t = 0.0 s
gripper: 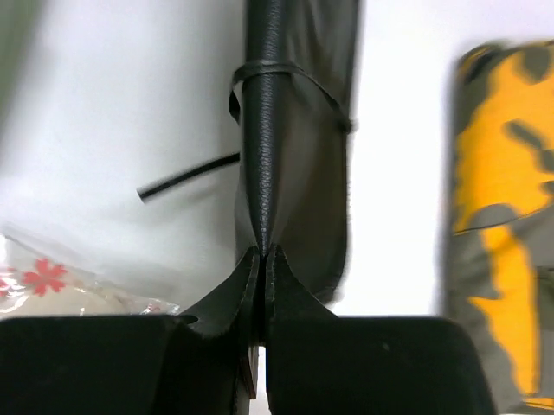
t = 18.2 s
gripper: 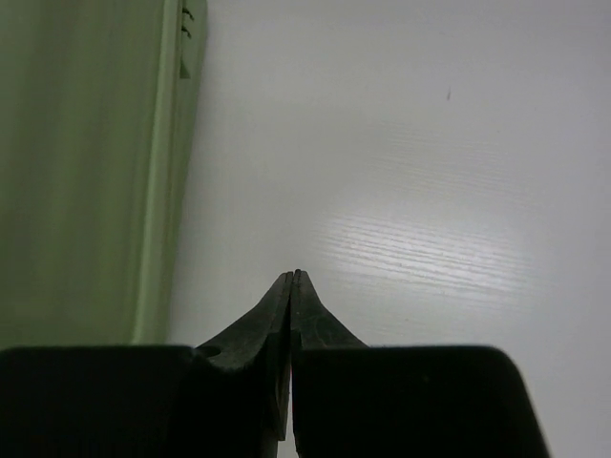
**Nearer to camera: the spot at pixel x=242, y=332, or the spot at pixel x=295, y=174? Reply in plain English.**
It looks like the spot at pixel x=242, y=332 is nearer.

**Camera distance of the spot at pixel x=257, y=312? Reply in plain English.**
The spot at pixel x=257, y=312 sits about 103 millimeters away.

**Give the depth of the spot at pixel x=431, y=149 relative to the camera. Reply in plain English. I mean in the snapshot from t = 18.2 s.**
I'd estimate 348 millimeters.

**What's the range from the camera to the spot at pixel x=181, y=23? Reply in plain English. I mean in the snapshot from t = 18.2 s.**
Its depth is about 361 millimeters.

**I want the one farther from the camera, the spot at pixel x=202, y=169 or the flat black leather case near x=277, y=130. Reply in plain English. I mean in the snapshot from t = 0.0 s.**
Probably the spot at pixel x=202, y=169.

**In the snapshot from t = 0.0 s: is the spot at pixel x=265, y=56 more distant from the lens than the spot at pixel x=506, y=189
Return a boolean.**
false

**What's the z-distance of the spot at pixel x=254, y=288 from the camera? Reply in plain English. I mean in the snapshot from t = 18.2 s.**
326 millimeters from the camera.

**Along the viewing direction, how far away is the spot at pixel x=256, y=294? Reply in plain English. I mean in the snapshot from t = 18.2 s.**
Estimated at 324 millimeters.

